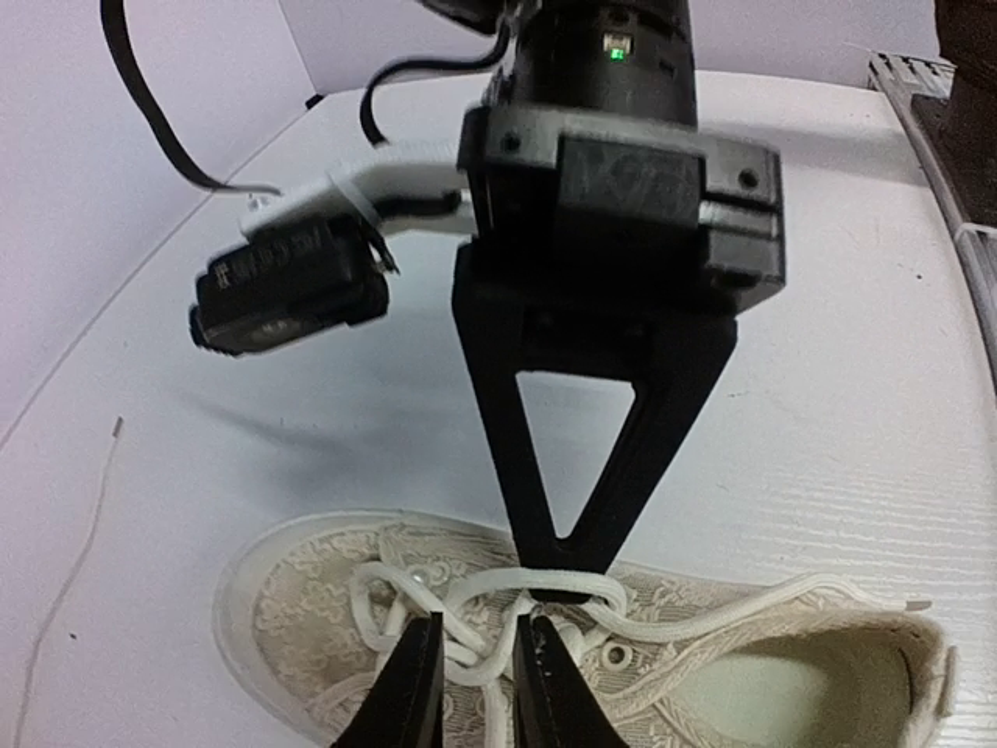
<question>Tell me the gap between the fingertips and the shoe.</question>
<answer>56 millimeters</answer>
